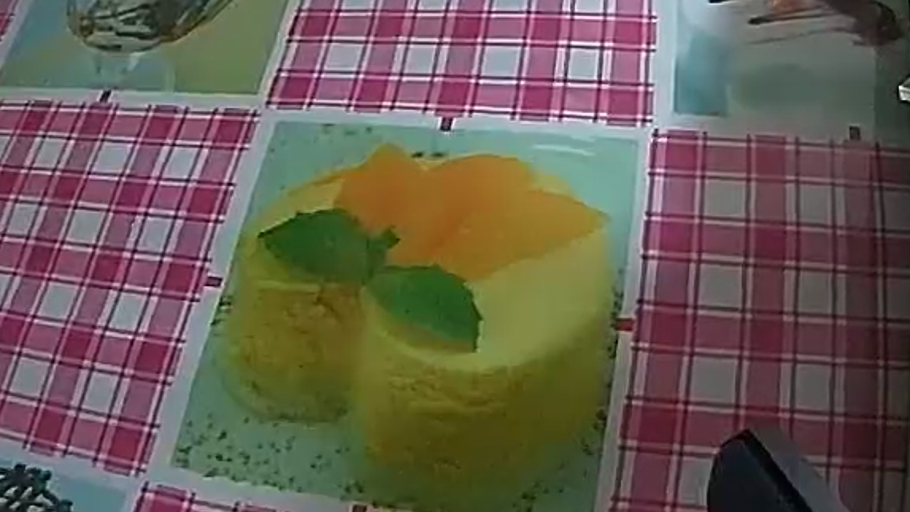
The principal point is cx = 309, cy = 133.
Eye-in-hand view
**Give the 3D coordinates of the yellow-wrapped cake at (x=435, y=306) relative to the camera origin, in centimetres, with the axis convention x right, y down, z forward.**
(3.4, 4.0, 26.2)

